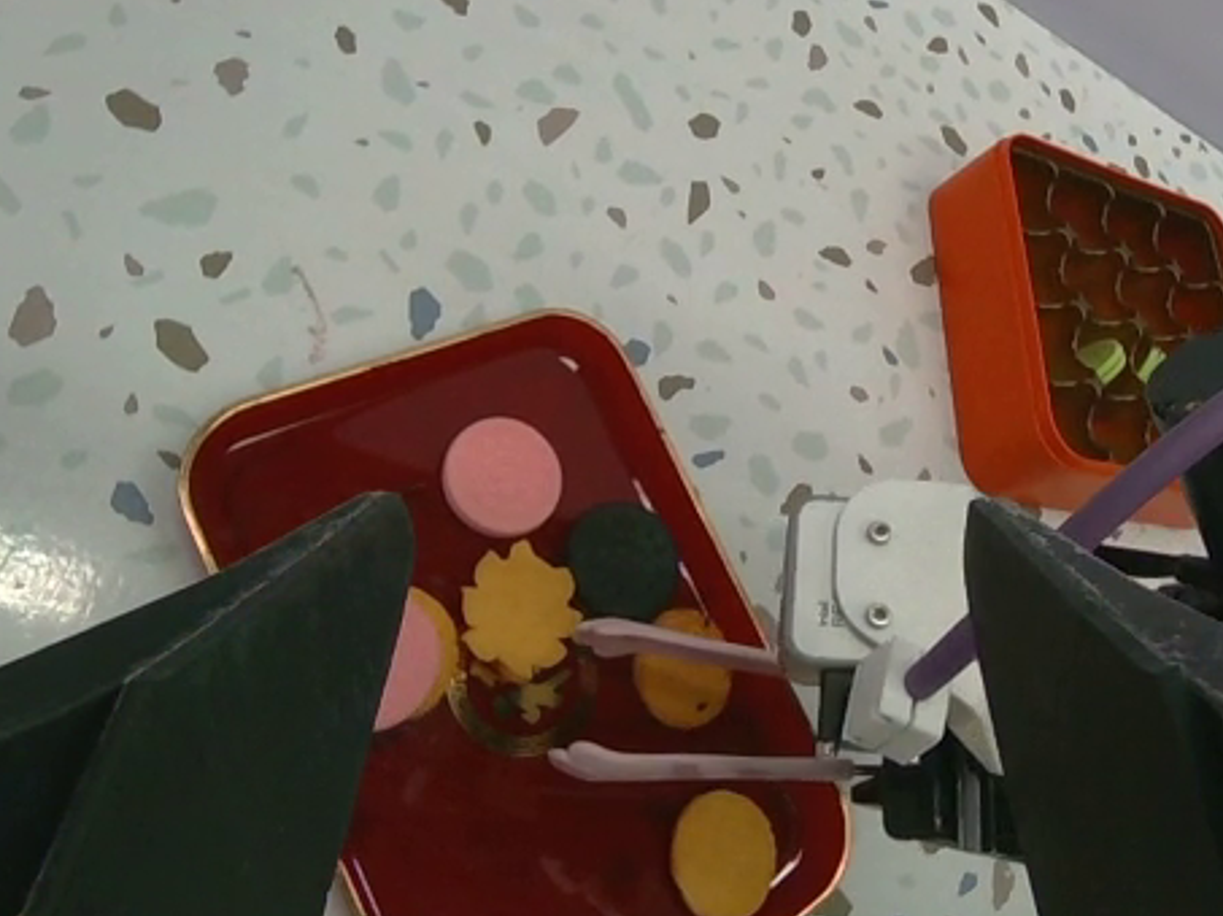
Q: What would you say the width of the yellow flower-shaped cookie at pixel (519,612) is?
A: ~3.8 cm
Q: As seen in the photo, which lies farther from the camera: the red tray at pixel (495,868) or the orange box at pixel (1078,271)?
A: The orange box
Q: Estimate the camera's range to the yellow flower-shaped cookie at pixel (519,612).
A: ~36.0 cm
